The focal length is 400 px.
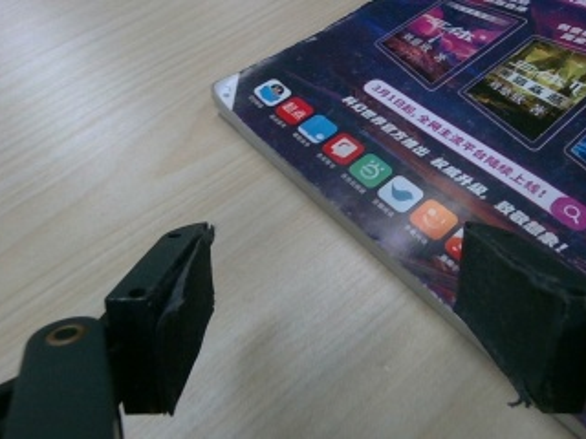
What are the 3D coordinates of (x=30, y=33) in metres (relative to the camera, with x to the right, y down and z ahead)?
(-0.156, -0.111, 0.239)

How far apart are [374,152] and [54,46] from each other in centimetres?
19.8

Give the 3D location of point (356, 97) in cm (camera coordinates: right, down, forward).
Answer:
(2.8, -5.3, 17.2)

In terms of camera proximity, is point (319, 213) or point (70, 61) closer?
point (319, 213)

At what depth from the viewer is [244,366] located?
0.403 ft

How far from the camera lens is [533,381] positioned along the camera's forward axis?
0.069m

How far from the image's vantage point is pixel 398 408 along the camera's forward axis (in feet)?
0.368

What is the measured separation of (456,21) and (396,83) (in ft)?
0.180

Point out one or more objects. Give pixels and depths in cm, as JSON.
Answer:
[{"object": "magazine", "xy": [486, 101], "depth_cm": 16.2}]

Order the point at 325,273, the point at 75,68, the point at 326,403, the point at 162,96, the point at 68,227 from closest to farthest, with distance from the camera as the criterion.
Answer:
the point at 326,403
the point at 325,273
the point at 68,227
the point at 162,96
the point at 75,68

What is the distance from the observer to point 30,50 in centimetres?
23.0

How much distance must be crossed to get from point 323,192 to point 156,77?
0.380 feet

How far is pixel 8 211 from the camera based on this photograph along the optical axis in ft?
0.545

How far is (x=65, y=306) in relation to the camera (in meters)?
0.140

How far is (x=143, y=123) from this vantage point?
0.610 ft

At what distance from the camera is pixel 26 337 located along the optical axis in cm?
13.6

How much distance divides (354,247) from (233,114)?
3.21 inches
